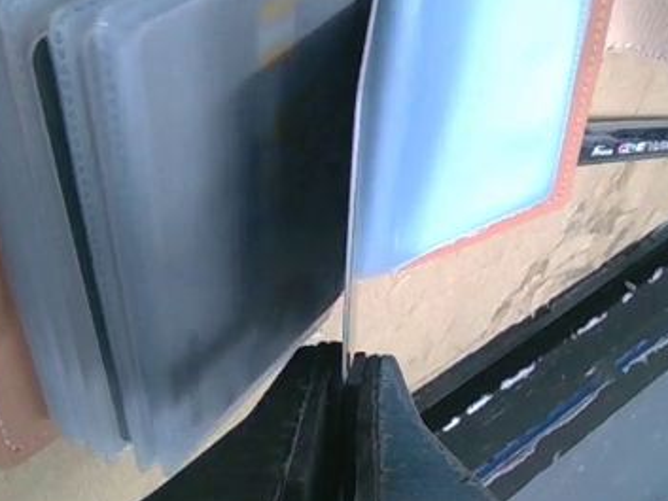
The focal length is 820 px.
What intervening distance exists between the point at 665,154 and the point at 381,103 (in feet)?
0.539

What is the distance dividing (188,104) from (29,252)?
0.115 feet

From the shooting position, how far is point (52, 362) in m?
0.142

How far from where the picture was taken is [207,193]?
0.122m

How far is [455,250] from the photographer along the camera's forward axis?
23.4cm

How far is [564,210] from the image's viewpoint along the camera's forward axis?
267 millimetres

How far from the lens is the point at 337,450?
3.88 inches

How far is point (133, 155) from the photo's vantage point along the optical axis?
106mm

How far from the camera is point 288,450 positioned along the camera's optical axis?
0.094 meters

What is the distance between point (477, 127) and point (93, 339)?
9.4 centimetres

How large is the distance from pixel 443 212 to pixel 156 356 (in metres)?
0.085

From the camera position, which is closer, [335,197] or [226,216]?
[226,216]

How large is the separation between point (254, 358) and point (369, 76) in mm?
57

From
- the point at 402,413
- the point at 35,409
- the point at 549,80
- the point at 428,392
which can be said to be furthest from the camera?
the point at 428,392

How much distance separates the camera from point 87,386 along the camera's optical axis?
140 mm

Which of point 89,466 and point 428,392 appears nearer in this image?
point 89,466

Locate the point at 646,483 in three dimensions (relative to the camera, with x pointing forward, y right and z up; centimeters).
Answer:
(66.0, 25.8, -19.2)

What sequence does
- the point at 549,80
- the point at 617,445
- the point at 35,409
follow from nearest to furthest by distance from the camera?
the point at 35,409 → the point at 549,80 → the point at 617,445

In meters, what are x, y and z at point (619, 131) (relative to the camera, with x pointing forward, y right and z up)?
(0.250, 0.090, 0.038)

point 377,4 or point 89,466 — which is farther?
point 89,466

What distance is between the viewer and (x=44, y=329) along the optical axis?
137 millimetres

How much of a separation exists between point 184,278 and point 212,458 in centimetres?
4.0

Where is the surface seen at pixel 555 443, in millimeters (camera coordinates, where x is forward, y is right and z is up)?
(407, 112, -97)
